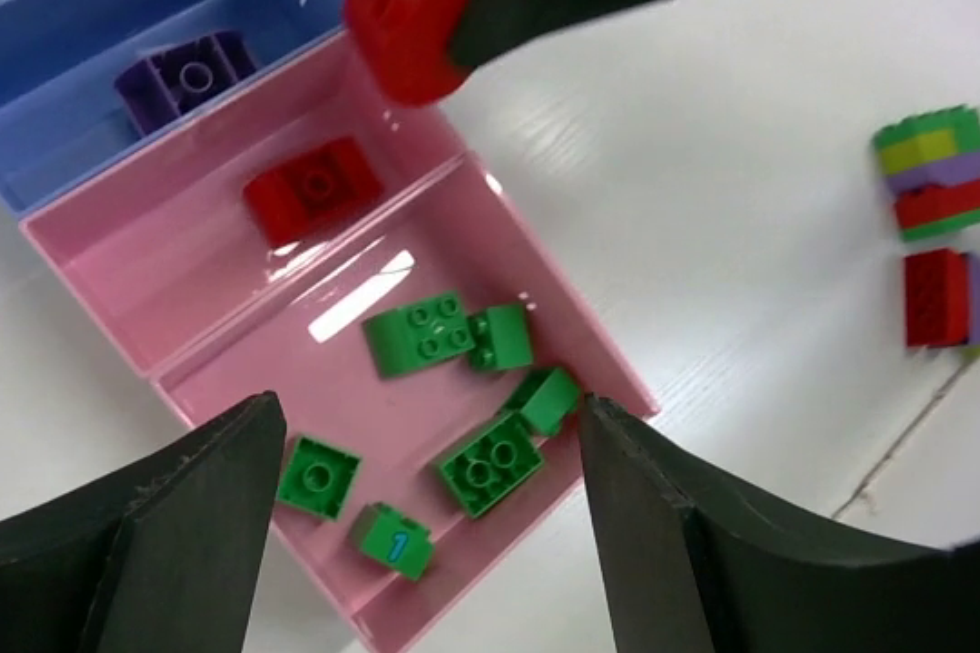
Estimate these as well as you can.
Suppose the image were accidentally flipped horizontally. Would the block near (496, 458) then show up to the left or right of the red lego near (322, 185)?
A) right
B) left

B) left

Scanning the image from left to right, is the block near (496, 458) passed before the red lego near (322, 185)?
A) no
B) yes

A) no

